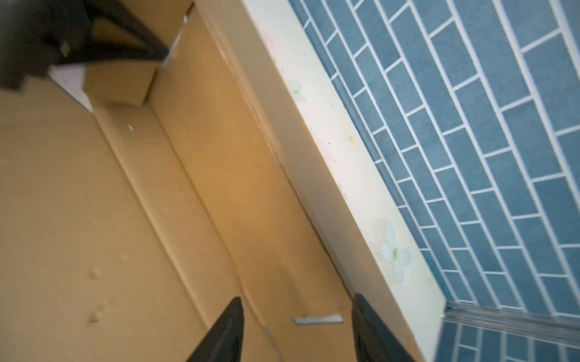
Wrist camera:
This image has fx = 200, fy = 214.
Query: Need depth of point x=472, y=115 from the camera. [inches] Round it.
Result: The depth is 14 in.
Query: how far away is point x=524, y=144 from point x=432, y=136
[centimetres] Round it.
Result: 13 cm
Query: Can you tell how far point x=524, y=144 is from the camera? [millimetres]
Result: It's about 329 mm away.
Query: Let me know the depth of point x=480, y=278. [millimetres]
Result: It's roughly 474 mm from the lens.
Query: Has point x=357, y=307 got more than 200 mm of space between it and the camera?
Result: No.
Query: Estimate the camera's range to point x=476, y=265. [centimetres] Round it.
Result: It's roughly 47 cm from the lens.
